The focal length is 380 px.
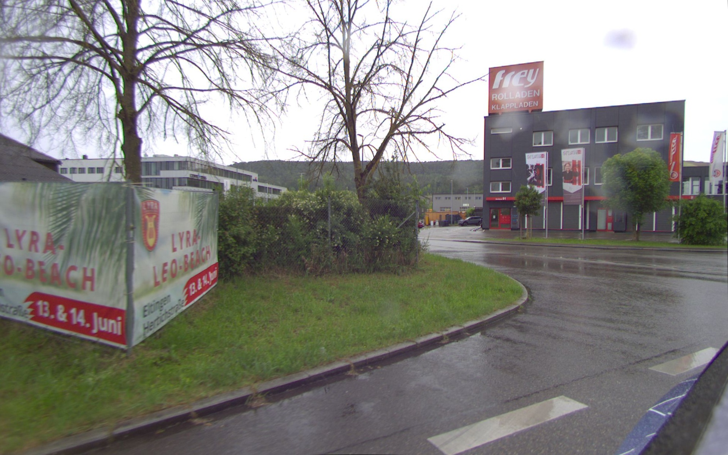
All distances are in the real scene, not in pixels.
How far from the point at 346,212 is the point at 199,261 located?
5672 millimetres

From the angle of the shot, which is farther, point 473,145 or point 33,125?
point 473,145

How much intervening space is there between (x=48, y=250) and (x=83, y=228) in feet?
2.36

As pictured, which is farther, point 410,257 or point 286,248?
point 410,257

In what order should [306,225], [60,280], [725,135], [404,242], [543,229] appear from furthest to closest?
1. [543,229]
2. [725,135]
3. [404,242]
4. [306,225]
5. [60,280]

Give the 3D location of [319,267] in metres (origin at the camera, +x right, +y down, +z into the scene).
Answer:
(-1.00, 1.06, 9.33)

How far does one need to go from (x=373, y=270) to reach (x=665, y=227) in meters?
37.8

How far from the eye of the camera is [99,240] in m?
4.17

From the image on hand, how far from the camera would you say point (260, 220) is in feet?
32.1

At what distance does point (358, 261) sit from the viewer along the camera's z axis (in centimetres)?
1017

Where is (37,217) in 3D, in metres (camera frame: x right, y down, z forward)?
(-3.95, -0.07, 4.63)

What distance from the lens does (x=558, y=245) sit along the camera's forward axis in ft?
73.7

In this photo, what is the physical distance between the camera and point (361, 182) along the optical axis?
1261 cm

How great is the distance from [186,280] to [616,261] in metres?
15.9

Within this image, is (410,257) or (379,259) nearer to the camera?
(379,259)

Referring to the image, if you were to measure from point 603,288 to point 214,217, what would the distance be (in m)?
8.93

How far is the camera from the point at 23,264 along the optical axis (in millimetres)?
4778

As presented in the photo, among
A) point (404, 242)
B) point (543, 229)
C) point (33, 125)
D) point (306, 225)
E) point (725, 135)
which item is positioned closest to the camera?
point (33, 125)

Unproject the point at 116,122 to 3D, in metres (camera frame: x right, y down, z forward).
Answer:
(-4.42, -1.76, 6.87)

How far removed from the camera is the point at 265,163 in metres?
8.79

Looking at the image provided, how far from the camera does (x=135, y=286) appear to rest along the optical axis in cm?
414

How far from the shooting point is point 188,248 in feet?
19.0

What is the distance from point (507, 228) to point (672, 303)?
113 feet
